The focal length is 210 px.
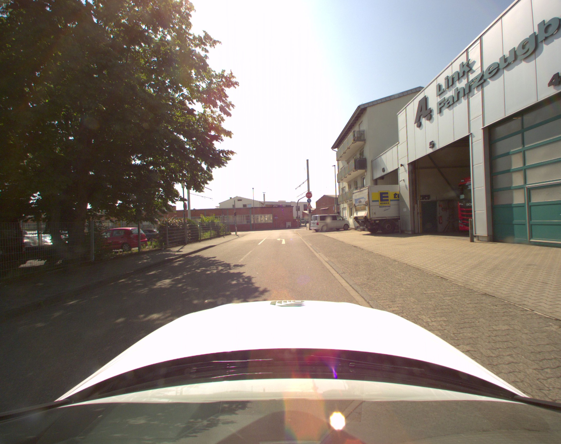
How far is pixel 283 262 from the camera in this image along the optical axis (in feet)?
25.2

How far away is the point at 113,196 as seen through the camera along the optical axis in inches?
361

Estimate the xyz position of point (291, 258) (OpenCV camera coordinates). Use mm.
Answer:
(276, 1517, 8561)

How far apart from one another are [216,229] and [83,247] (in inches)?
604

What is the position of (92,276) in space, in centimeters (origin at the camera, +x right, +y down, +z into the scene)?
(-569, 164, 622)

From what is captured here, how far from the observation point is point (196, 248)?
12567mm

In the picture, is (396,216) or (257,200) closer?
(396,216)

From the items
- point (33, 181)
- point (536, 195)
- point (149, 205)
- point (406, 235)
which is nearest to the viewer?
point (33, 181)

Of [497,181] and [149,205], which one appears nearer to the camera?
[497,181]

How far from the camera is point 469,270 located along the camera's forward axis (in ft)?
16.5

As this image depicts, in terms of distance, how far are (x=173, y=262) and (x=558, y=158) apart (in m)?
14.1

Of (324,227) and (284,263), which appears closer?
(284,263)

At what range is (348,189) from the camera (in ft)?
87.3

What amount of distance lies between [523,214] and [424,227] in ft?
24.4

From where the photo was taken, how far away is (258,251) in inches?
419

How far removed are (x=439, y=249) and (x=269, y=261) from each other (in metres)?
6.32

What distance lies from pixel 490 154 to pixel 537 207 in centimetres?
276

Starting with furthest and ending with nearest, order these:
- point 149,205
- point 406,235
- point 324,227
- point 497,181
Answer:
point 324,227
point 406,235
point 149,205
point 497,181

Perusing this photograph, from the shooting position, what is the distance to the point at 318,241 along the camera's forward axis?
14.1 metres

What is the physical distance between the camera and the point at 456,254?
6.75 meters

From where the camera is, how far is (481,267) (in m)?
5.25

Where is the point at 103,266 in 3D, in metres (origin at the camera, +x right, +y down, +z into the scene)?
(-6.56, 1.63, 7.60)

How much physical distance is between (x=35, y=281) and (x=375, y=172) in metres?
21.3
